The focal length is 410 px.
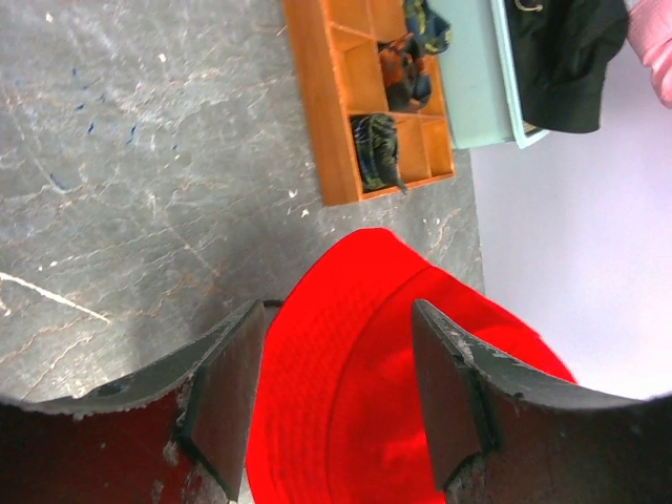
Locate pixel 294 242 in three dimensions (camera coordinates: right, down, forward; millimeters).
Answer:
(-47, -9, 405)

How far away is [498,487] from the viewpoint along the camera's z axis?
7.0cm

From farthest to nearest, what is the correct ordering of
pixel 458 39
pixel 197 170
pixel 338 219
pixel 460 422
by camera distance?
pixel 458 39 > pixel 338 219 > pixel 197 170 > pixel 460 422

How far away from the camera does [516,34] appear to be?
602 mm

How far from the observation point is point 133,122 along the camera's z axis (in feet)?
0.939

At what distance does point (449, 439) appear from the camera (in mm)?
95

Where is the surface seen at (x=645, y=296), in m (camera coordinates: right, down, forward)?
(0.528, 0.079, 0.706)

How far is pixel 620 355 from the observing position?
0.741 m

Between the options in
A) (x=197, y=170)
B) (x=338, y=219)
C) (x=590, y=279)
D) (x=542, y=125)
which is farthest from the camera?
(x=590, y=279)

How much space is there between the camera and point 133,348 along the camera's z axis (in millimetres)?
276

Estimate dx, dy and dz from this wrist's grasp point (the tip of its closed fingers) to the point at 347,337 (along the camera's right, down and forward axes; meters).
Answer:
(0.005, 0.033, 0.101)

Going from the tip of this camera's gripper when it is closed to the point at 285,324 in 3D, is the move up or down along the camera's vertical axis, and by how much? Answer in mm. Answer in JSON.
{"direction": "down", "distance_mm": 25}

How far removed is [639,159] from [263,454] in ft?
2.461

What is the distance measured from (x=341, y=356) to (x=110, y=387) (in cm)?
18.1

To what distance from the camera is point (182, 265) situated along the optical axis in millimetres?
309

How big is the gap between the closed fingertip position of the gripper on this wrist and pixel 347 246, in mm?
122

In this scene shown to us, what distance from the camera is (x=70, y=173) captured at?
253 millimetres

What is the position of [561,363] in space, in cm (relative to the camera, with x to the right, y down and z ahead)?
(12.8, 6.6, 23.8)

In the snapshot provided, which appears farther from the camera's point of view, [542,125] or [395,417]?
[542,125]

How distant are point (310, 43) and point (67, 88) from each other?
0.229m

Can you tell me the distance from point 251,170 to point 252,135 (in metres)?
0.032

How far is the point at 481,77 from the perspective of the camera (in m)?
0.568

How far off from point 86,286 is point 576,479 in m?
0.281

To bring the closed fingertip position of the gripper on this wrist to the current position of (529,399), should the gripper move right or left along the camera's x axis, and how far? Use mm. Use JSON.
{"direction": "right", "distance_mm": 31}

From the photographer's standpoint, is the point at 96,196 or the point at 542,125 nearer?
the point at 96,196

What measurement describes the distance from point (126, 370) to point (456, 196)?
61.0 centimetres

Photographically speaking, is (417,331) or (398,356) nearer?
(417,331)
